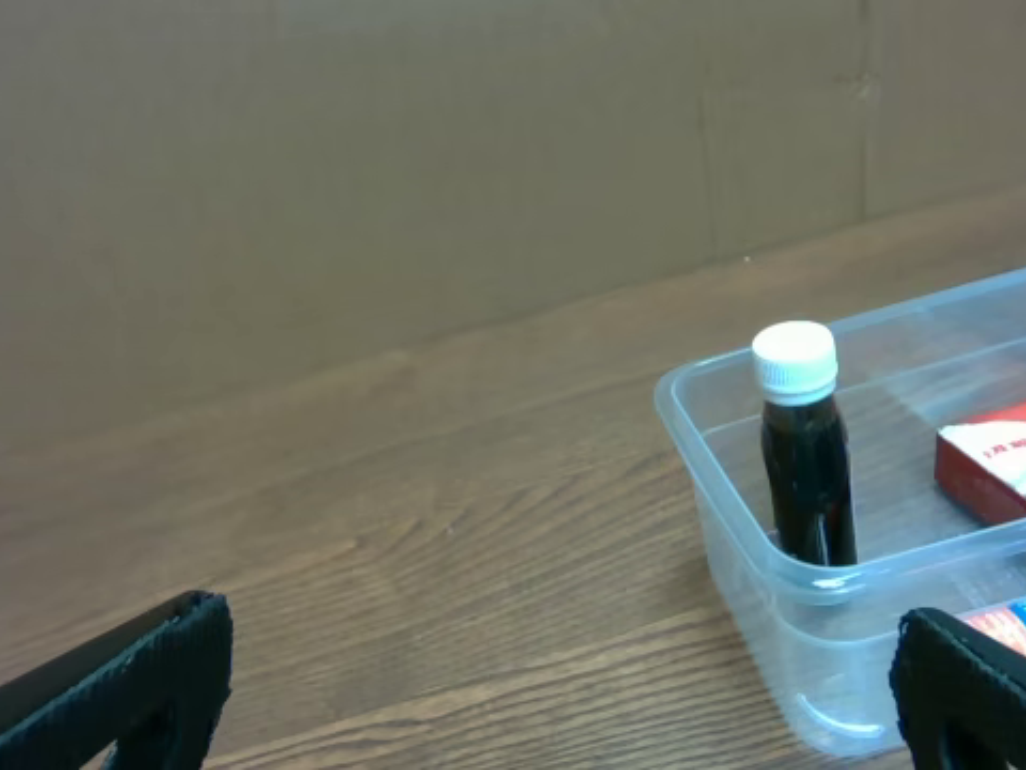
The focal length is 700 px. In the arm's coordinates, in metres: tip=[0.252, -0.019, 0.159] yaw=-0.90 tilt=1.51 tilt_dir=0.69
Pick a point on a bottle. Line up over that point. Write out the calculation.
Bottle: at (809, 452)
Spot straight below the gripper: below the picture
Offset right in the picture ≈ 0.077 m
Offset up in the picture ≈ 0.148 m
Picture right, in the arm's axes = (cos(yaw), sin(yaw)) = (cos(-0.90), sin(-0.90)) = (0.622, -0.783)
Picture up, in the arm's axes = (-sin(yaw), cos(yaw)) = (0.783, 0.622)
Move = offset right × picture right + offset up × picture up = 0.077 × (0.622, -0.783) + 0.148 × (0.783, 0.622) = (0.164, 0.032) m
Target = tip + move = (0.252, -0.019) + (0.164, 0.032) = (0.416, 0.013) m
Length of the move = √(0.164² + 0.032²) = 0.167 m
Lined up before moving (within 0.02 m)? 0.167 ≥ 0.02, so no
